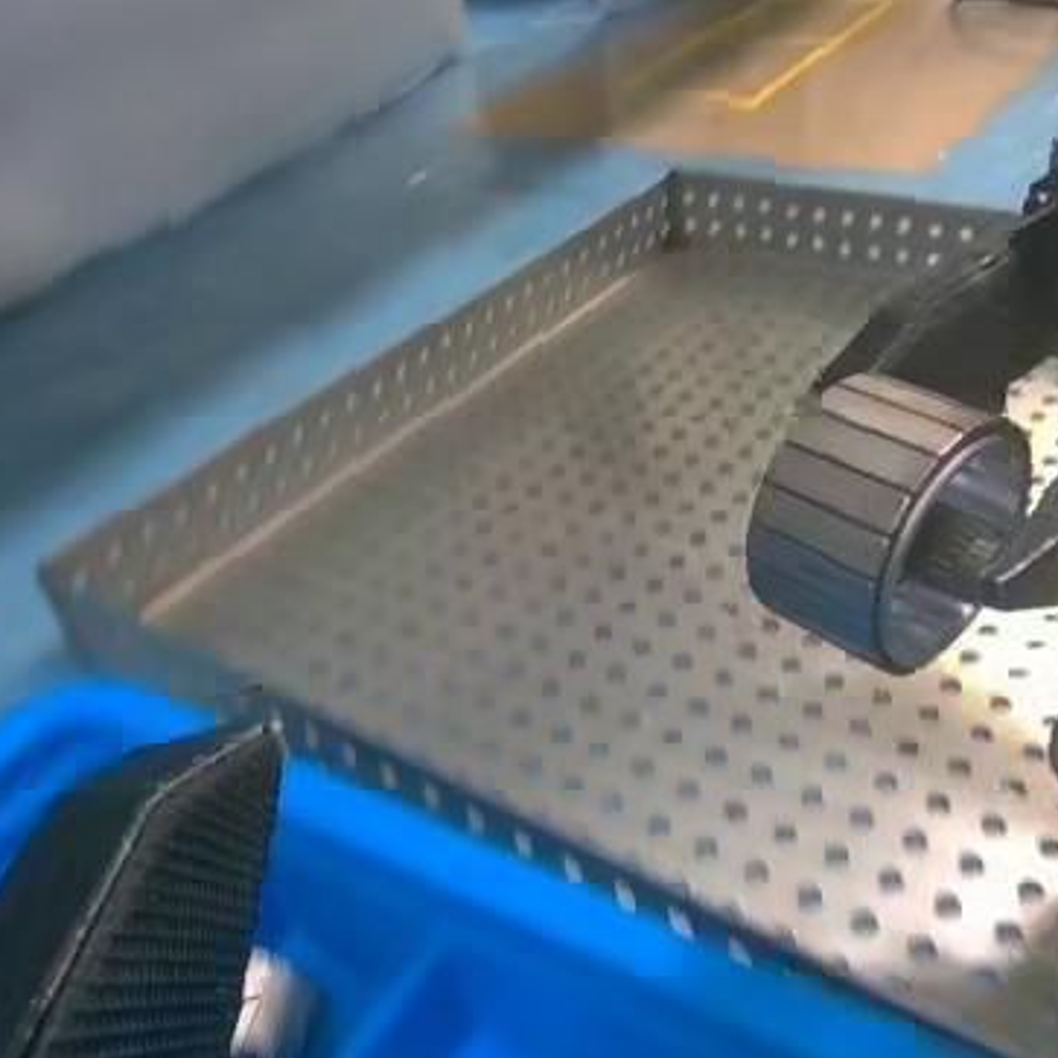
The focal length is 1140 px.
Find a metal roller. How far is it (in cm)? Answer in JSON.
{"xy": [896, 488], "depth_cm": 17.1}
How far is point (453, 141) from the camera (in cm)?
78.5
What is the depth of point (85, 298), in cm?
64.2
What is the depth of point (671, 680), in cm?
34.8
